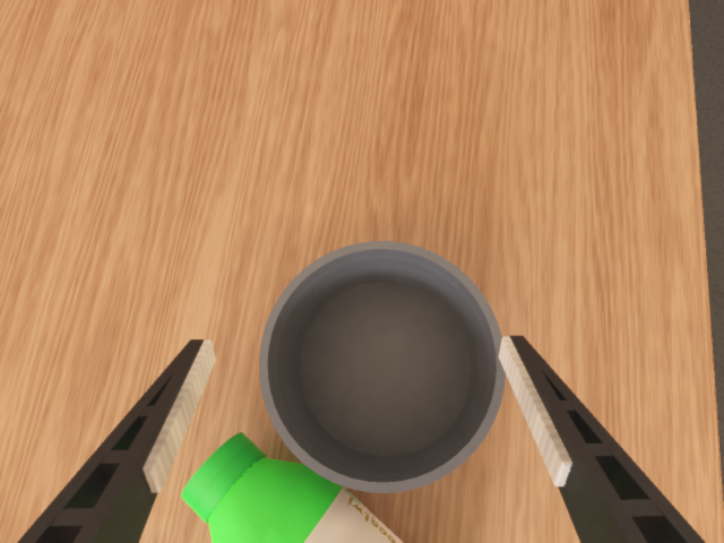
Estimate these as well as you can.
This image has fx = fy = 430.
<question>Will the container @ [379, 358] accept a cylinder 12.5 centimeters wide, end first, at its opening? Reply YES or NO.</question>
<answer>NO</answer>
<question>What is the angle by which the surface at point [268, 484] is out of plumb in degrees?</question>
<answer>38</answer>
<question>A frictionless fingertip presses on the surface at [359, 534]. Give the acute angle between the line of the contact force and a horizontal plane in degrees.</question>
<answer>31</answer>
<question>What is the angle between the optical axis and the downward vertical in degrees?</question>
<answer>15</answer>
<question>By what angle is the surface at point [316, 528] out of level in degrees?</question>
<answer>39</answer>
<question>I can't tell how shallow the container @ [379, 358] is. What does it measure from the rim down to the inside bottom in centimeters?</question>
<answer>4.9</answer>
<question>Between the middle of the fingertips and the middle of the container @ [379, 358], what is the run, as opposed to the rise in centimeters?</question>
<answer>0.6</answer>
